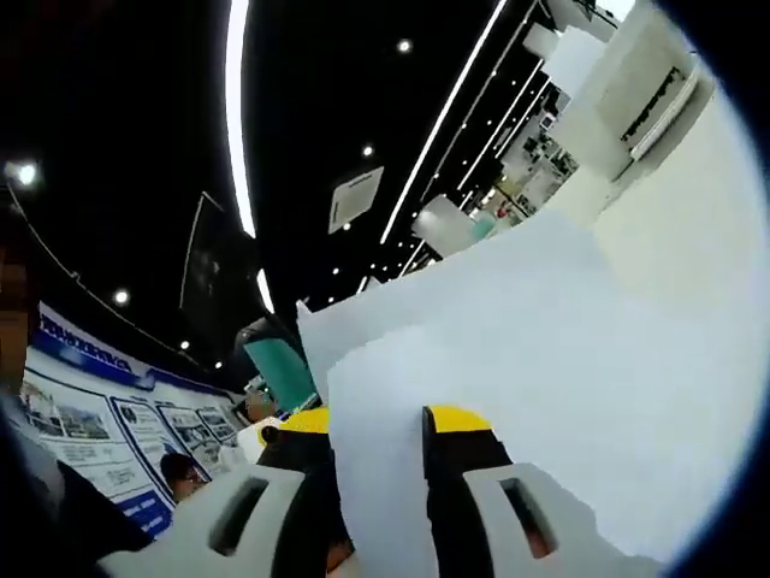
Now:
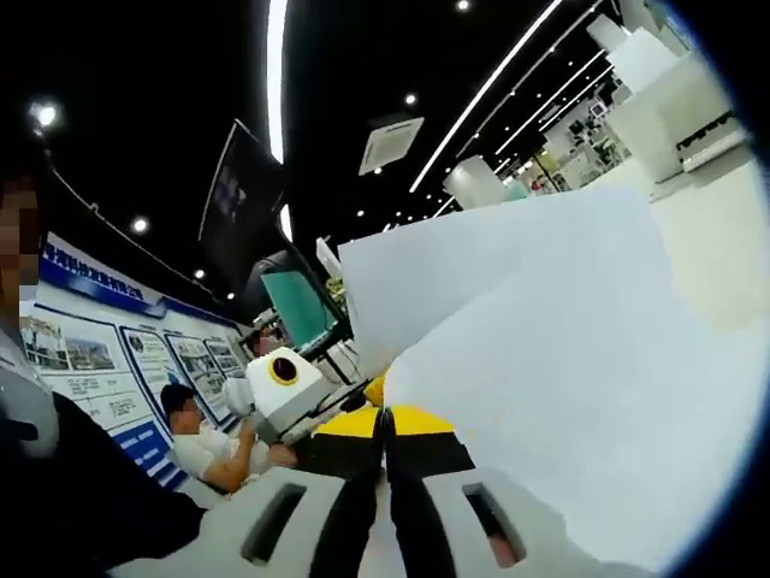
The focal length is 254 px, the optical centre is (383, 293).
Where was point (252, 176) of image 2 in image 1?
[223, 247]
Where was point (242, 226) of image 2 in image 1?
[219, 298]
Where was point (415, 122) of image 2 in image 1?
[375, 172]
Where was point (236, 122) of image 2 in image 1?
[203, 194]
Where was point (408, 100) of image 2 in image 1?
[366, 152]
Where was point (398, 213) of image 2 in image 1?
[373, 266]
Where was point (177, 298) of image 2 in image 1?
[165, 369]
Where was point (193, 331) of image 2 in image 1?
[184, 402]
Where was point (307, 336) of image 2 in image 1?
[296, 400]
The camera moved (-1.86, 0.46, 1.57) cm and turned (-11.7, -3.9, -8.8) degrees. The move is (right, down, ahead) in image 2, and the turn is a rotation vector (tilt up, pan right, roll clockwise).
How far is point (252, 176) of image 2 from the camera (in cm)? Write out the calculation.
Same point in image 1: (223, 247)
Lens distortion: too large to triangulate
Depth by eye: about 64.6 cm
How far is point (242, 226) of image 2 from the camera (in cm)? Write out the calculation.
Same point in image 1: (219, 298)
Lens distortion: too large to triangulate
Depth by eye: about 76.2 cm
